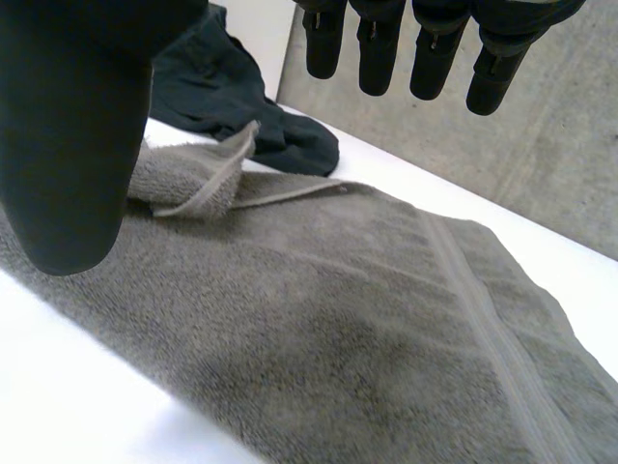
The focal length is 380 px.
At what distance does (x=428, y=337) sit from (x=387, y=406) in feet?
0.24

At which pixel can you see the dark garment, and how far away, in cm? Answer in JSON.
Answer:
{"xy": [232, 97], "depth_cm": 58.7}

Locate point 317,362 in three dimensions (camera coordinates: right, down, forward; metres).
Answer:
(0.007, 0.081, 0.231)

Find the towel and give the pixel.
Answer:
(366, 320)

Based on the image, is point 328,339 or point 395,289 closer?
point 328,339

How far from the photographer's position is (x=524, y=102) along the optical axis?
0.59 m

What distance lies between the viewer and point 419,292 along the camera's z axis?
0.32 m

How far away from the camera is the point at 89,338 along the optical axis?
0.21 m

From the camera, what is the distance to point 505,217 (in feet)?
1.95

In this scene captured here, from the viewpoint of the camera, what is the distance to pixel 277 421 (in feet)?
0.65

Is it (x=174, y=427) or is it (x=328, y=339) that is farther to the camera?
(x=328, y=339)

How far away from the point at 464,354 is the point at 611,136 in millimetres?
458

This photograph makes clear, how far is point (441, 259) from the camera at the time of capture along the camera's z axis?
38.5 cm

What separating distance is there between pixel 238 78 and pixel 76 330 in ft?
1.79

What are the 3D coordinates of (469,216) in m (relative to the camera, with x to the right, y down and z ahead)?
(0.244, -0.019, 0.565)

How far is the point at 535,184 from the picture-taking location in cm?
59.7

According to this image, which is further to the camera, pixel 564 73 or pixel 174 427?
pixel 564 73

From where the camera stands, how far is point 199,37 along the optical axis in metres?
0.60

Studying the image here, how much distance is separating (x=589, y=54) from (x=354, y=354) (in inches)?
22.13
